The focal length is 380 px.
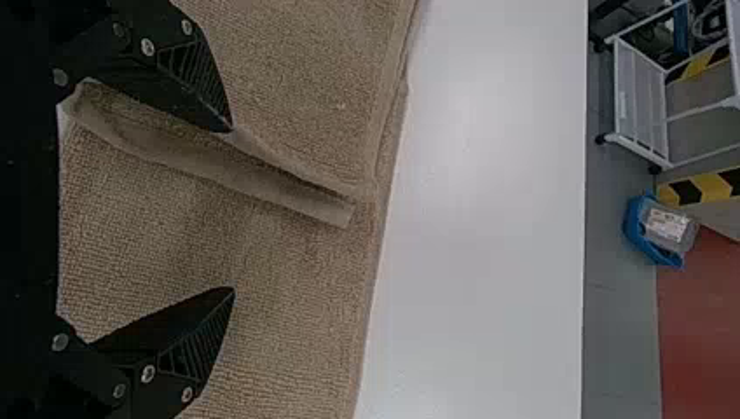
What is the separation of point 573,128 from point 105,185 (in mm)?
359

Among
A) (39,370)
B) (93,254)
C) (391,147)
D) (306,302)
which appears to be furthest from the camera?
(391,147)

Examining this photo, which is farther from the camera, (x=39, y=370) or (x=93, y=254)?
(x=93, y=254)

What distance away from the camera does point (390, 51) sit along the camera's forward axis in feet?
0.838

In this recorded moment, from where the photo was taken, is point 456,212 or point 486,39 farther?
point 486,39

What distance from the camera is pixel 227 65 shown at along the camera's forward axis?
20.9cm

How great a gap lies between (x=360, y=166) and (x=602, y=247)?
5.451ft

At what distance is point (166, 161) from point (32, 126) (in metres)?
0.094

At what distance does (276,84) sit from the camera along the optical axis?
220 millimetres

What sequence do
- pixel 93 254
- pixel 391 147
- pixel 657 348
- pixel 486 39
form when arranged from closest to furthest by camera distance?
pixel 93 254 → pixel 391 147 → pixel 486 39 → pixel 657 348

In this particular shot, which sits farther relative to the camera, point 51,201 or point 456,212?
point 456,212

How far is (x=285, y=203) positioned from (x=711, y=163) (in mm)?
2068

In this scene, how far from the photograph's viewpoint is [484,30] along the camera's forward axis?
0.324 m

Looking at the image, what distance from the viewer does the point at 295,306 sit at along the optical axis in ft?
0.679

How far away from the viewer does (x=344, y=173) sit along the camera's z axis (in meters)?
0.228

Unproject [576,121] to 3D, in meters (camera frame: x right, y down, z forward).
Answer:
(0.188, -0.081, 0.352)

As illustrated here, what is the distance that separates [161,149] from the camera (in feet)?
0.622

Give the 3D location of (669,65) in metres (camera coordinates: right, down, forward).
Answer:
(1.539, -0.747, 1.967)

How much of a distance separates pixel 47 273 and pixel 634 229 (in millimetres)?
1937

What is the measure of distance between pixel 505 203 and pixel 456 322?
0.331ft

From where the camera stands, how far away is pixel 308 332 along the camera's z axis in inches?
8.15

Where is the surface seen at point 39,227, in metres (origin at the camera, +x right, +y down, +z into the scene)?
(-0.088, 0.005, 0.098)

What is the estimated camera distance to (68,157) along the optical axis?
17.3cm
